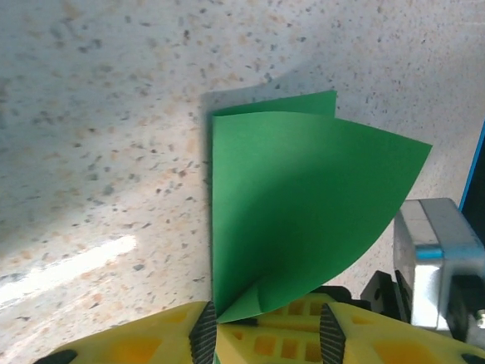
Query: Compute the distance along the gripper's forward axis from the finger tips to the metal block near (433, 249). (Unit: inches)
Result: about 0.9 in
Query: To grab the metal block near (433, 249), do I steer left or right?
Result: right
